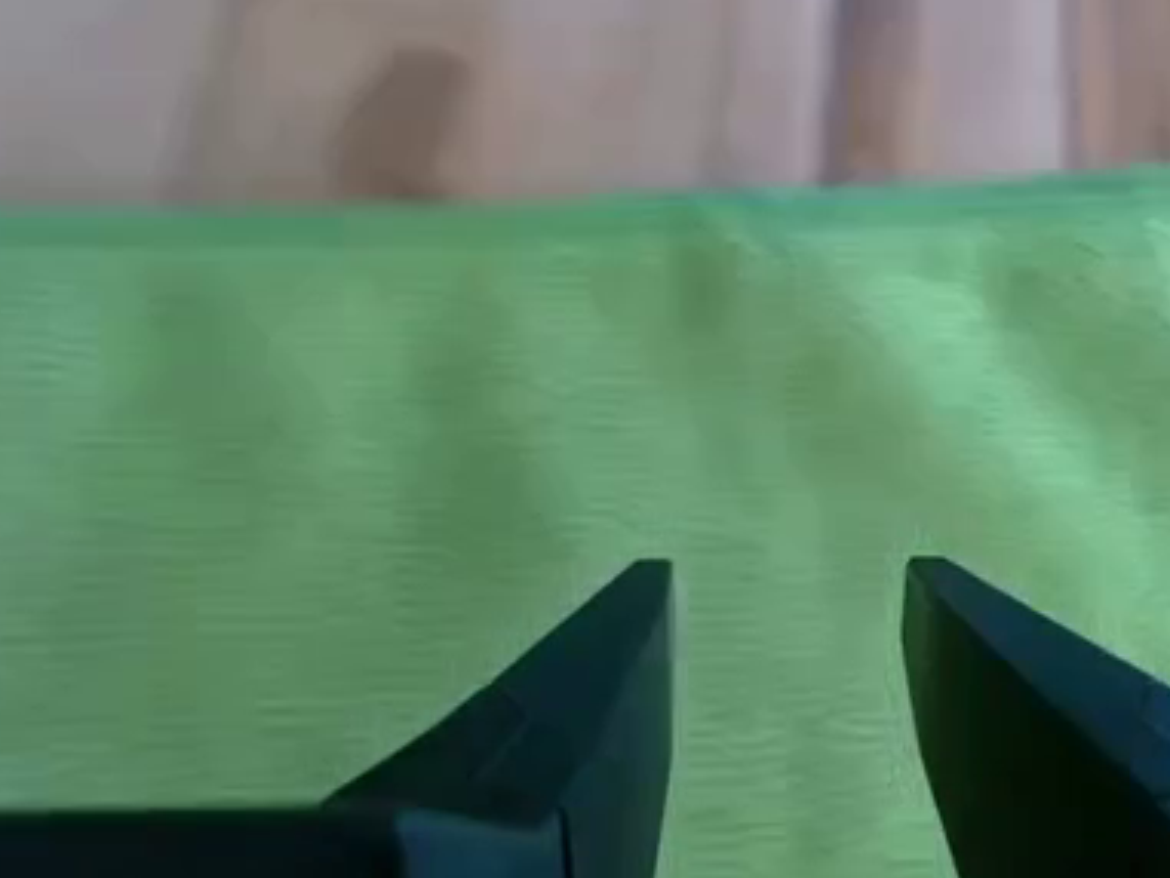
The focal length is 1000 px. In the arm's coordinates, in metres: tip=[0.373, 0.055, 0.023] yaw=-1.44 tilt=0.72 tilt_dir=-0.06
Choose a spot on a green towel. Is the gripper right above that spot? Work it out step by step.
Green towel: pixel (179, 474)
Spot straight below the gripper: (737, 640)
Offset right in the picture: about -0.076 m
Offset up in the picture: about 0.019 m
Picture right, in the arm's axes = (cos(yaw), sin(yaw)) = (cos(-1.44), sin(-1.44)) = (0.130, -0.991)
Picture up, in the arm's axes = (-sin(yaw), cos(yaw)) = (0.991, 0.130)
Move = offset right * picture right + offset up * picture up = -0.076 * (0.130, -0.991) + 0.019 * (0.991, 0.130) = (0.009, 0.078) m
New position = tip + move = (0.373, 0.055) + (0.009, 0.078) = (0.382, 0.133) m
Length of the move = sqrt(0.009^2 + 0.078^2) = 0.079 m
Lined up (within 0.02 m)? 0.079 >= 0.02, so no
